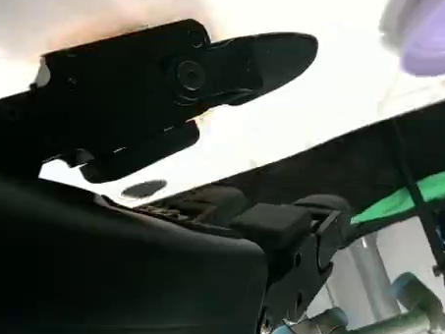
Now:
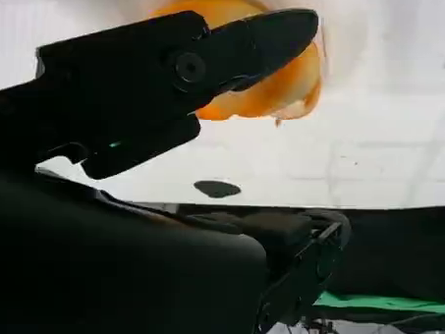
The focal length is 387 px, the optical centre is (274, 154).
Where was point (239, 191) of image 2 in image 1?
[165, 184]
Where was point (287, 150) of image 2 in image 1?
[203, 136]
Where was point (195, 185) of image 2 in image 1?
[124, 193]
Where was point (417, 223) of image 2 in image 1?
[321, 156]
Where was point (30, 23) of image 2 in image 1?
out of view
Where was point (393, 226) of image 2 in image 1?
[302, 166]
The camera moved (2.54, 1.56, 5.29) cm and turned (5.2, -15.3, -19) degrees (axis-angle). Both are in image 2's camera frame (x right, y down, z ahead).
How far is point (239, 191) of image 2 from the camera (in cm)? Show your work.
Same point in image 1: (165, 184)
Lens distortion: small
Corrected for the turn = (165, 184) rotated by (-5.2, 15.3, 19) degrees = (260, 198)
Disparity in x = 260 - 239 = 21 px
Pixels from centre = 260 - 274 = -14 px
Depth = (focal length · move right - pixels from centre · move ahead) / disparity = (387 · 2.54 - (-14) · 5.29) / 21 = (982.98 - (-74.06)) / 21 = 1057.04 / 21 = 50.3 cm
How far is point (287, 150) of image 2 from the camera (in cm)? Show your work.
Same point in image 1: (203, 136)
Lens distortion: small
Corrected for the turn = (203, 136) rotated by (-5.2, 15.3, 19) degrees = (309, 166)
Disparity in x = 309 - 287 = 22 px
Pixels from centre = 309 - 274 = 35 px
Depth = (focal length · move right - pixels from centre · move ahead) / disparity = (387 · 2.54 - 35 · 5.29) / 22 = (982.98 - 185.15) / 22 = 797.83 / 22 = 36.3 cm
